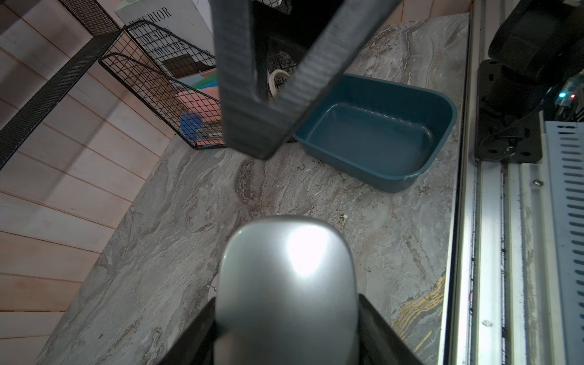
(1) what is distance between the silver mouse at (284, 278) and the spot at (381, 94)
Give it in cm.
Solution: 39.9 centimeters
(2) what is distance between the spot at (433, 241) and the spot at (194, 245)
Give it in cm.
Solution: 42.3 centimeters
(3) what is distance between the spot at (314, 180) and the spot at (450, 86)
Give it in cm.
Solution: 30.3 centimeters
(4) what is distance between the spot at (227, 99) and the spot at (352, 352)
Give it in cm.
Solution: 8.7 centimeters
